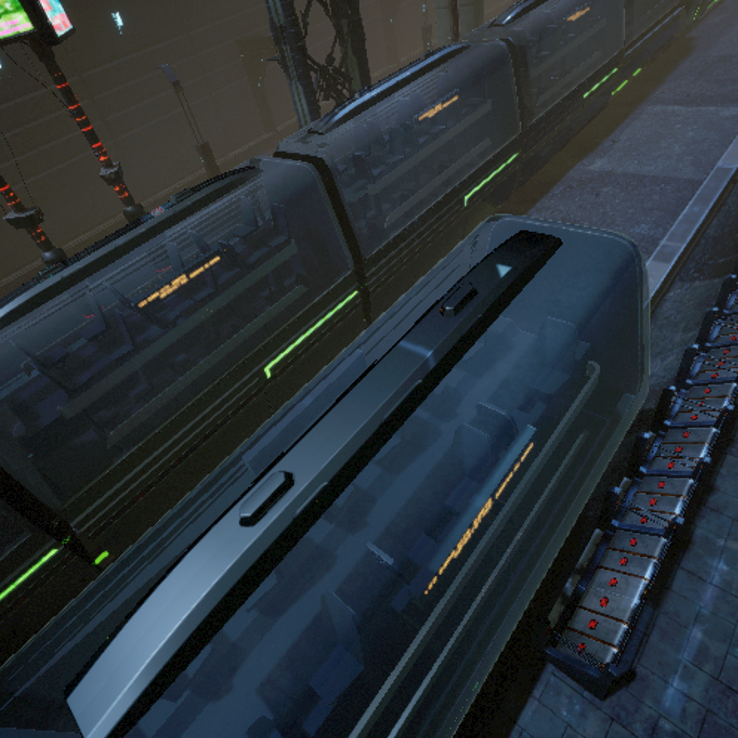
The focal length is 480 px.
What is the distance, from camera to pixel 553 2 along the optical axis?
26.0 m

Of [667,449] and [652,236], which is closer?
[667,449]

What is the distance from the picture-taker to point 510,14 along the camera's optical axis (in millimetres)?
14804

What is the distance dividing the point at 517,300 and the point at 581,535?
438 centimetres

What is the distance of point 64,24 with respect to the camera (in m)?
10.2

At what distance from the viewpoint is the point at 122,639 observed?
3287 mm

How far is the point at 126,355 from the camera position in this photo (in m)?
8.56

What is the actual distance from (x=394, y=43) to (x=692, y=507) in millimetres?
34882

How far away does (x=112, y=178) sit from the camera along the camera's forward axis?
11.7 meters

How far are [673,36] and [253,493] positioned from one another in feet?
105

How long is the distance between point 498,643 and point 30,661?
9.60 m

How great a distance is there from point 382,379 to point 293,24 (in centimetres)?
1310

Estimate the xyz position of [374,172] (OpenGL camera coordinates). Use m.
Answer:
(0.13, 5.01, -11.97)

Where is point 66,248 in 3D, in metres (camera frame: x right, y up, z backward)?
(-14.41, 5.73, -21.68)

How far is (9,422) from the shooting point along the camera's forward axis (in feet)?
43.9

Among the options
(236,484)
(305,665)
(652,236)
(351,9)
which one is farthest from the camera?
(652,236)

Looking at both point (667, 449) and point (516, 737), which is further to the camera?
point (667, 449)

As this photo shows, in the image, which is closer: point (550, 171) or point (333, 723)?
point (333, 723)

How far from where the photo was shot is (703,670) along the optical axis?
683 centimetres

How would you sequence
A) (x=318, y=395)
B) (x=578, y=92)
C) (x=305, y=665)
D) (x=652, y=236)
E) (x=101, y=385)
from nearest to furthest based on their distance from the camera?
(x=305, y=665) < (x=318, y=395) < (x=101, y=385) < (x=652, y=236) < (x=578, y=92)

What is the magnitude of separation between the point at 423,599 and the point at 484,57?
15887 millimetres

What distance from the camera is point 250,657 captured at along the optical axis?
494 centimetres

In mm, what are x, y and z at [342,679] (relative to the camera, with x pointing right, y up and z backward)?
(-243, -2697, -4229)
